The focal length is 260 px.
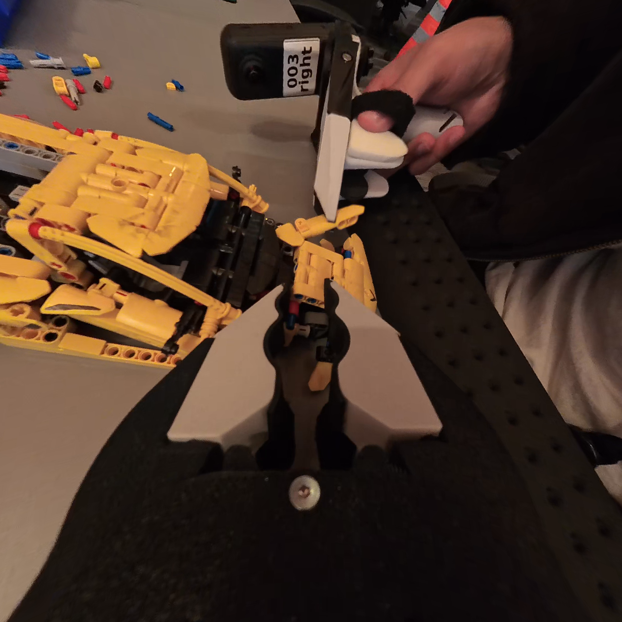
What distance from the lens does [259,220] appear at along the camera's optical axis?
0.162 meters

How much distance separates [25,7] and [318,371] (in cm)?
47.1

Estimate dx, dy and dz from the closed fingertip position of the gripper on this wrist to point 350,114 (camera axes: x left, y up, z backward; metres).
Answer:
(-0.024, 0.108, -0.010)

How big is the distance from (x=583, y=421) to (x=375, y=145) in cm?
24.9

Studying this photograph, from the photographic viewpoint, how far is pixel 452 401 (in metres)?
0.072

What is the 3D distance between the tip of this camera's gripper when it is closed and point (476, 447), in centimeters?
11.0

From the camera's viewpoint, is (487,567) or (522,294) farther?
(522,294)

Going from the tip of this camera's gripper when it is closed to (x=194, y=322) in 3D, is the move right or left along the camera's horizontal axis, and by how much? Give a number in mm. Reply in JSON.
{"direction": "left", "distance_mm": 54}

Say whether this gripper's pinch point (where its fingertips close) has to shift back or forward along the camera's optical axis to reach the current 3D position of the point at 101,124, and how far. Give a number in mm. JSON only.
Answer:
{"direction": "forward", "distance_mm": 68}

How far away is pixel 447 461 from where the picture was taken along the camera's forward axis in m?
0.058

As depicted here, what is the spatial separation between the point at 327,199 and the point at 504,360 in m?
0.169

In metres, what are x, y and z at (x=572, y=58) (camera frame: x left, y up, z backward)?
(-0.193, 0.186, -0.193)

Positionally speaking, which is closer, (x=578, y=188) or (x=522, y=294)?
(x=578, y=188)

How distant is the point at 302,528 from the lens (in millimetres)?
45

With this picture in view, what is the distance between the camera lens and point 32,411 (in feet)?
0.400

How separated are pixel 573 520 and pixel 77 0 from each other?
2.139 ft

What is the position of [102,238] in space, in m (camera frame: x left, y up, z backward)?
(0.080, 0.028, -0.100)

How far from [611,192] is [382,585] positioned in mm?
246

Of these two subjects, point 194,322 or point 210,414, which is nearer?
point 210,414

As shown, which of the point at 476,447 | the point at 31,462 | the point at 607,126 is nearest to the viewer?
the point at 476,447

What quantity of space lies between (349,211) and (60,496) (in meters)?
0.204

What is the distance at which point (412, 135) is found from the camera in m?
0.215

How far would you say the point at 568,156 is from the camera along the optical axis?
0.181m

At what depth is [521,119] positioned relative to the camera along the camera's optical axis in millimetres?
227

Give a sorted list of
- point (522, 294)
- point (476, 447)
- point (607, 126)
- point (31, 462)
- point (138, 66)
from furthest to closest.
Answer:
point (138, 66)
point (522, 294)
point (607, 126)
point (31, 462)
point (476, 447)

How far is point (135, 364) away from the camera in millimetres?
141

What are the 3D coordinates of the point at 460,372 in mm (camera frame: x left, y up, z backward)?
(-100, -41, -174)
